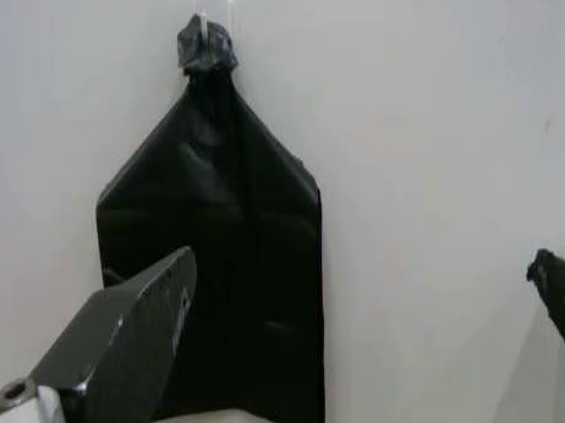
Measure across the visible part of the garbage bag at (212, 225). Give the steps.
True size ≈ 29.1 cm
Edge pixels: (98, 228), (321, 223)
Apparent size = √((321 − 98)² + (228 − 223)²) = 223 px
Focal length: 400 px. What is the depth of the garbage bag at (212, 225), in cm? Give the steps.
Depth = focal length × true size ÷ apparent size = 400 × 29.1 ÷ 223 = 52.2 cm
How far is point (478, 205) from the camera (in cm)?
55.5
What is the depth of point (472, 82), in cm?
53.0
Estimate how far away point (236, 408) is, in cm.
60.0
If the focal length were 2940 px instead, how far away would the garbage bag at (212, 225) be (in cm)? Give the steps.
Depth = focal length × true size ÷ apparent size = 2940 × 29.1 ÷ 223 = 383.7 cm
